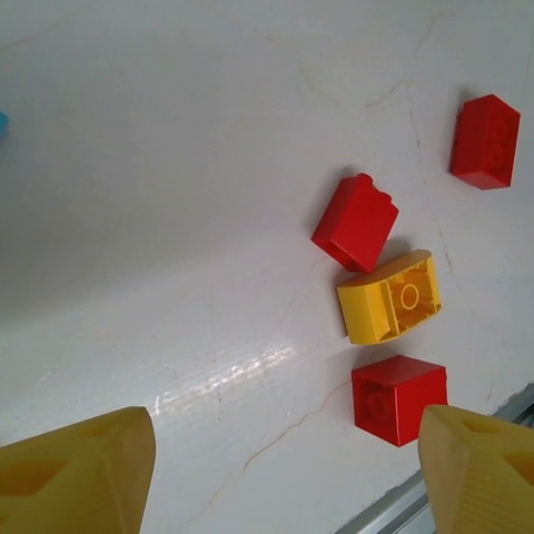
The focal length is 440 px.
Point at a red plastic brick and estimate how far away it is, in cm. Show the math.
Location: (486, 125)
Endpoints: (478, 187), (493, 94)
Apparent size = sqrt((493 - 478)^2 + (187 - 94)^2) = 94 px
Real size: about 5.4 cm
Distance = focal length * real size / apparent size = 440 * 5.4 / 94 = 25.3 cm
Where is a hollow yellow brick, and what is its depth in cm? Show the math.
Location: (393, 299)
Endpoints: (377, 268), (406, 331)
Apparent size = sqrt((406 - 377)^2 + (331 - 268)^2) = 69 px
Real size: about 3.5 cm
Distance = focal length * real size / apparent size = 440 * 3.5 / 69 = 22.3 cm
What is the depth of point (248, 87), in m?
0.196
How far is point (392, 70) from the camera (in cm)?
24.3
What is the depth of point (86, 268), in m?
0.163
